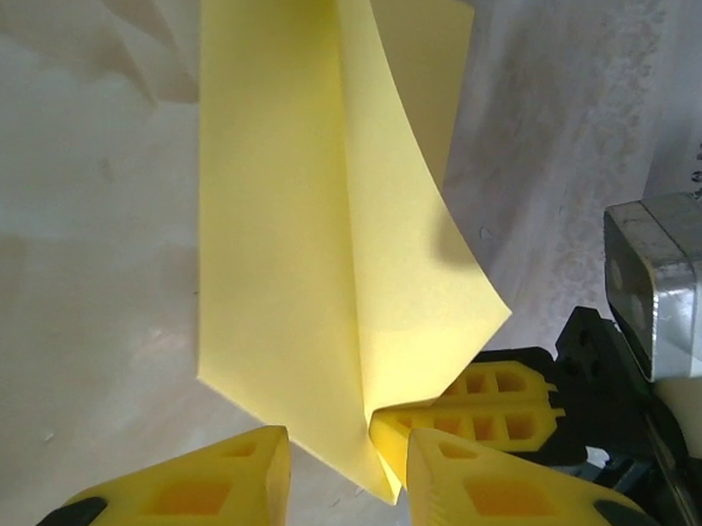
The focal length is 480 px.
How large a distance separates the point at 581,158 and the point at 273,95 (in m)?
0.271

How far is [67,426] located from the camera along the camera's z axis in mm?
90

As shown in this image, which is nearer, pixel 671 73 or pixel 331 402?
pixel 331 402

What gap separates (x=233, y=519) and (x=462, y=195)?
6.38 inches

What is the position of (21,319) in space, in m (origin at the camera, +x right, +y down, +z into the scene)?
(-0.056, 0.010, 0.079)

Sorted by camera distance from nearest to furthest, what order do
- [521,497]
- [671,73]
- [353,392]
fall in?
1. [521,497]
2. [353,392]
3. [671,73]

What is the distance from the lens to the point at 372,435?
174mm

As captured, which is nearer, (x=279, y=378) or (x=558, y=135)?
(x=279, y=378)

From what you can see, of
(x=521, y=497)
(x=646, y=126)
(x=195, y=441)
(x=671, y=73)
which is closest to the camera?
(x=521, y=497)

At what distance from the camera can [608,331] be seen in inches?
7.23

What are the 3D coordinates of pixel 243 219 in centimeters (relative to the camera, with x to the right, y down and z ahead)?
(-2.5, -1.0, 11.2)

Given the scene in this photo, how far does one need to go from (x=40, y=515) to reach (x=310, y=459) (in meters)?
0.084

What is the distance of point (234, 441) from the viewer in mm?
82

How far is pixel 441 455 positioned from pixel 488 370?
0.335 ft

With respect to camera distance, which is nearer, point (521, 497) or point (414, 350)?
point (521, 497)

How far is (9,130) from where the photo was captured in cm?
7.2

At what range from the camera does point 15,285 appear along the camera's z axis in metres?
0.078

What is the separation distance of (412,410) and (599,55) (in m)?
0.258

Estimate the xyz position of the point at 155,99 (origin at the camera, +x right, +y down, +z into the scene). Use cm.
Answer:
(-3.7, -3.0, 8.9)

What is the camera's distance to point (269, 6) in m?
0.104

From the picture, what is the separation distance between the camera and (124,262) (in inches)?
3.60

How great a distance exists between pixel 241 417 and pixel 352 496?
3.25 inches

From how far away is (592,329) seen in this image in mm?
185
